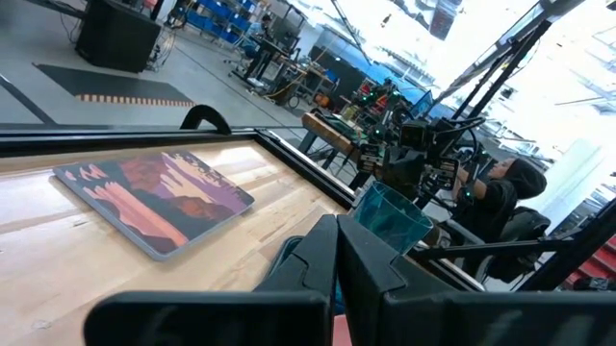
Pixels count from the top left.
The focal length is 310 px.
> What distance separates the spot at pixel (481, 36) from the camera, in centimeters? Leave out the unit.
455.6
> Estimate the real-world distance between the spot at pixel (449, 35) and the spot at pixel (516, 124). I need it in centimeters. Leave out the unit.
168.1
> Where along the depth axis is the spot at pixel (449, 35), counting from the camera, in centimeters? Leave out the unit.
474.1
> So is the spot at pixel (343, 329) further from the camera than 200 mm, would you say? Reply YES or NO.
YES.
